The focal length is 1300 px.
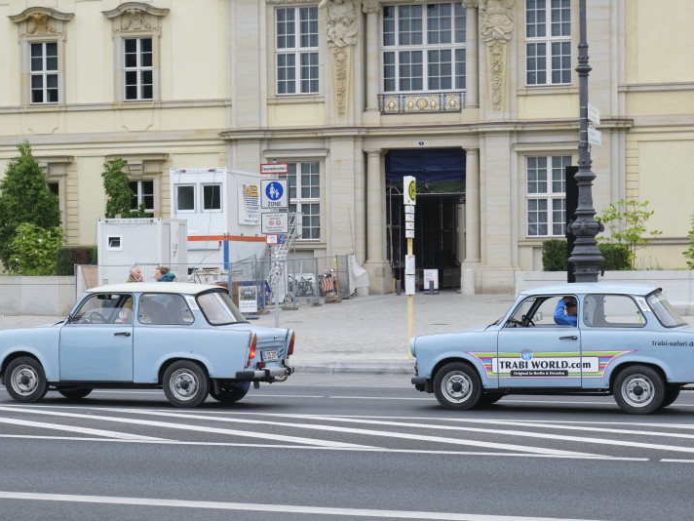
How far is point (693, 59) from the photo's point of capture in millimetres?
40788

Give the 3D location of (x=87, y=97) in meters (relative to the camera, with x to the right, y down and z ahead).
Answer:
(-8.96, -5.63, 45.02)

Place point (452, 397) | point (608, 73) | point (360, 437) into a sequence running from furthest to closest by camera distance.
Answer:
point (608, 73), point (452, 397), point (360, 437)

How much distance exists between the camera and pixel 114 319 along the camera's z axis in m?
16.9

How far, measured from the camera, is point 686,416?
1504 cm

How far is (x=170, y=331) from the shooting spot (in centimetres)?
1655

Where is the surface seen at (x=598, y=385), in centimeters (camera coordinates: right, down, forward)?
(298, 148, 1544)

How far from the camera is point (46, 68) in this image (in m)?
45.4

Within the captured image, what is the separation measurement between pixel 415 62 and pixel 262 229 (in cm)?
1880

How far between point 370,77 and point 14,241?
1264 cm

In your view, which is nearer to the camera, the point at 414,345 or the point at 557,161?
the point at 414,345

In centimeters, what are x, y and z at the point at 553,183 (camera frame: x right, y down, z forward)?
(664, -247, 4202)

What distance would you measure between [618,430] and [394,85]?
30.6 m

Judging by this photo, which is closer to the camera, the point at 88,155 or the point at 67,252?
the point at 67,252

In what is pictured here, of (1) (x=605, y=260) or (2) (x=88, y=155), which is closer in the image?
(1) (x=605, y=260)

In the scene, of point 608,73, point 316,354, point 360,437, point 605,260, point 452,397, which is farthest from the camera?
point 608,73

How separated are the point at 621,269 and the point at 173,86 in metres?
18.0

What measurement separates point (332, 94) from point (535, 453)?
3184 centimetres

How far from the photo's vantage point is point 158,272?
93.1ft

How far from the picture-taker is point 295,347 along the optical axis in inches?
1054

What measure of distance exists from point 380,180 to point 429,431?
1179 inches

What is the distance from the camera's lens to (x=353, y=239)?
4272 cm

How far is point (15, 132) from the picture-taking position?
45.5 metres
